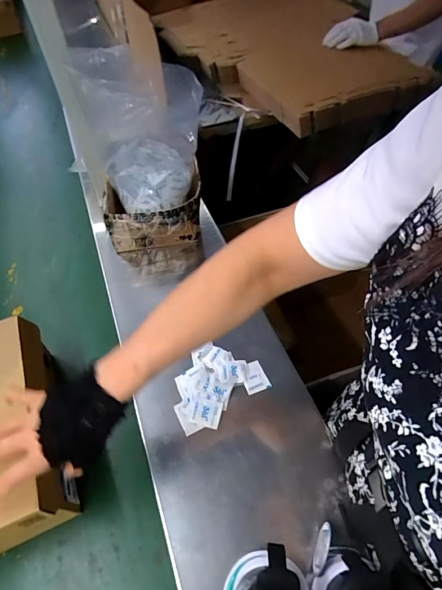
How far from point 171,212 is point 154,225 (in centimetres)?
4.4

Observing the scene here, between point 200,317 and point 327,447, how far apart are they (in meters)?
0.30

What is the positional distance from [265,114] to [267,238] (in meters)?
0.72

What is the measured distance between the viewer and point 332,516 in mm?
446

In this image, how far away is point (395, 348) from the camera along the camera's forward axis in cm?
20.9

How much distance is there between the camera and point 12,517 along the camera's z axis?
1.096ft

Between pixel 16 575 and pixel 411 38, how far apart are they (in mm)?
1576

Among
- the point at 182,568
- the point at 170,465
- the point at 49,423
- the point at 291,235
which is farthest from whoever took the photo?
the point at 170,465

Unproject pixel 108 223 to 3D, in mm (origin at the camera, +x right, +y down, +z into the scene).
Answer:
(-193, -122, 603)

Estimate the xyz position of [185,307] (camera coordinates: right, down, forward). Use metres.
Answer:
(-0.033, 0.012, 0.324)

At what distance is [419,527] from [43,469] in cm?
30.3

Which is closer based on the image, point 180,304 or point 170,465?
point 180,304

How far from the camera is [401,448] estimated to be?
21.1 cm

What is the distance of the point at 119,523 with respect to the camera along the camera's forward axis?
1.442ft

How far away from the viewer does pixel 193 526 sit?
41.2 cm

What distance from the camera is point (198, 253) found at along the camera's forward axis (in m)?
0.70

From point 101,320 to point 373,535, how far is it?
1.581 feet

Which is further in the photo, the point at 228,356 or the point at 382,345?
the point at 228,356

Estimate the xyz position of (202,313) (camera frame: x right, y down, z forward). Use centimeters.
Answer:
(-1.8, 1.7, 32.8)

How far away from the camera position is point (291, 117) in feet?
2.90

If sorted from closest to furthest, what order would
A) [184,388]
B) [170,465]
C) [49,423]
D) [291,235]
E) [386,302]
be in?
[386,302] < [291,235] < [49,423] < [170,465] < [184,388]

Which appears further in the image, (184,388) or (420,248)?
(184,388)

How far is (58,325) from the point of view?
1.989 ft
